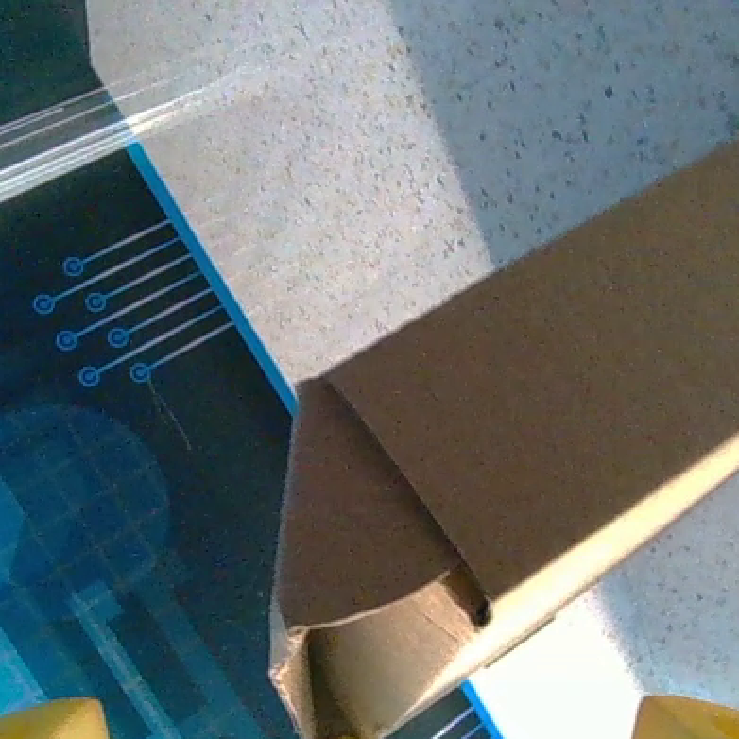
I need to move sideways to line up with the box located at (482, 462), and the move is 0.015 meters to the right.
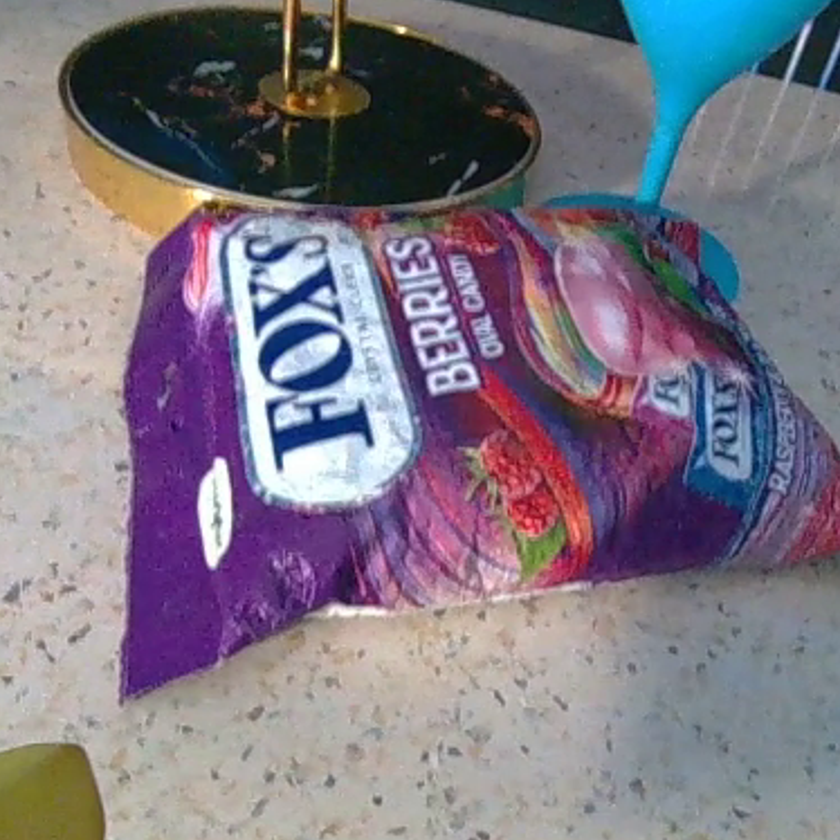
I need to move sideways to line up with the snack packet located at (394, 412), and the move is 0.027 meters to the left.
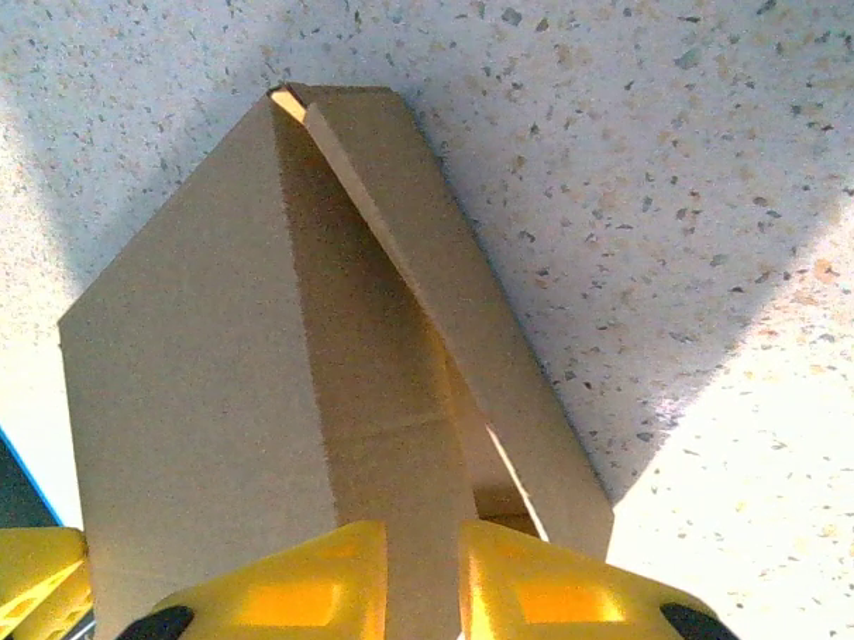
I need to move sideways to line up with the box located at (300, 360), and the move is 0.026 meters to the left.
